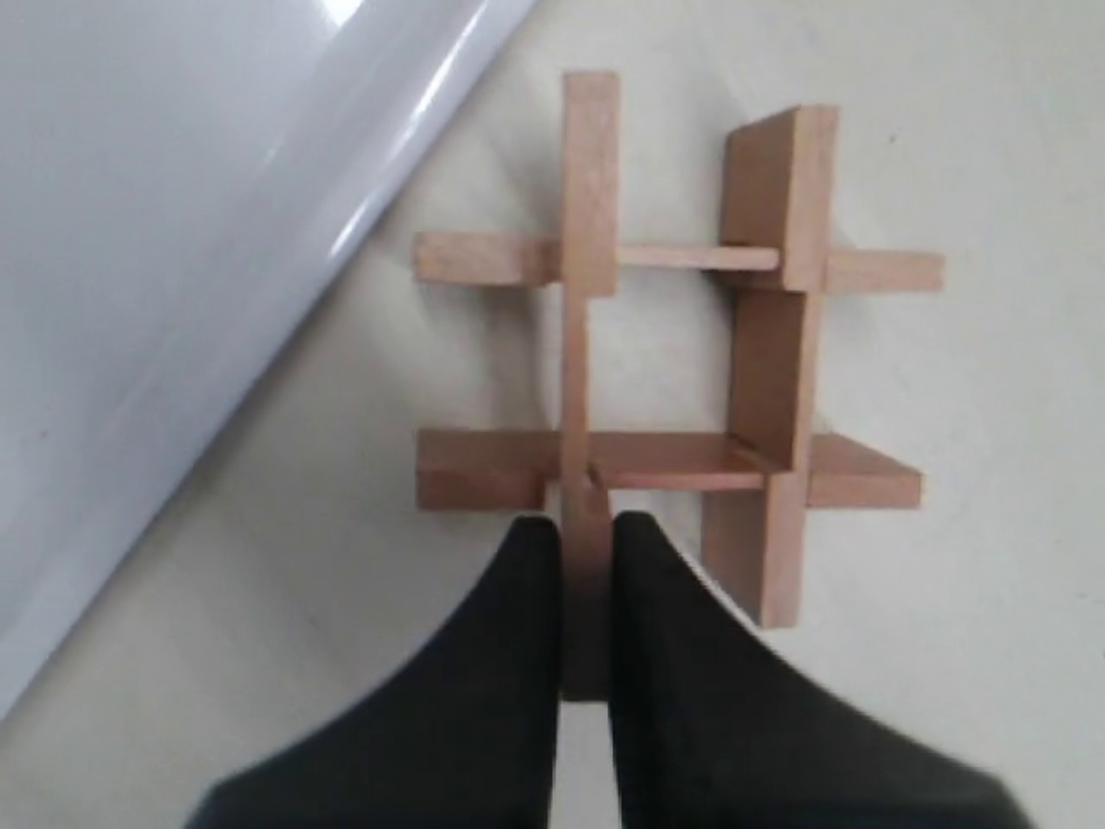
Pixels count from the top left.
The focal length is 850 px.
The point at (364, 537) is 0 cm above the table.
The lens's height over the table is 13 cm.
